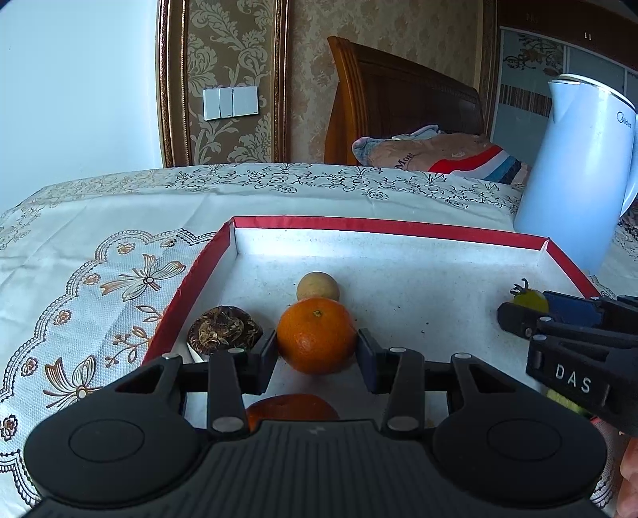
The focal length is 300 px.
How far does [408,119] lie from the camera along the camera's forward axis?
1232 millimetres

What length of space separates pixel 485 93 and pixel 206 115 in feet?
8.822

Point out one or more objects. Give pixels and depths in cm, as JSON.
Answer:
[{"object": "dark brown dried fruit", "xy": [224, 329], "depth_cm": 15.0}, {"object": "small tan round fruit", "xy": [318, 286], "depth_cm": 18.6}, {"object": "red-rimmed white tray", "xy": [382, 227], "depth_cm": 24.1}, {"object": "wooden chair", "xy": [398, 107], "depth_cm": 115.8}, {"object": "white embroidered cloth", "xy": [100, 246], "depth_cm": 25.6}]

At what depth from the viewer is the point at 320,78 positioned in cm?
95.8

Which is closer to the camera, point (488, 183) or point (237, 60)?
point (488, 183)

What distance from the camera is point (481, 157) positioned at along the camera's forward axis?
1200 mm

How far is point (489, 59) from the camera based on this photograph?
193.0 centimetres

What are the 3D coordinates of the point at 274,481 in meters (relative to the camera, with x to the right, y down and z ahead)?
(-0.007, 0.039, 0.043)

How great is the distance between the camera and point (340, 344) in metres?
0.140

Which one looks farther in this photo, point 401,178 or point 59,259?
point 401,178

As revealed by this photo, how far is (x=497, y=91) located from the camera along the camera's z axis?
2414 mm

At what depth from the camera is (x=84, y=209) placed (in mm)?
334

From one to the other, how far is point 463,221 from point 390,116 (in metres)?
0.981

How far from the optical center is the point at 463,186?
1.517ft

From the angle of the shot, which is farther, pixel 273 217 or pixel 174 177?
pixel 174 177

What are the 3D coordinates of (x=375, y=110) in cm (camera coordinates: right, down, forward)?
(23.3, -60.8, 104.7)

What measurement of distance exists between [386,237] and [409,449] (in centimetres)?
20.5

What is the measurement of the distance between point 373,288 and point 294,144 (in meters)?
0.926
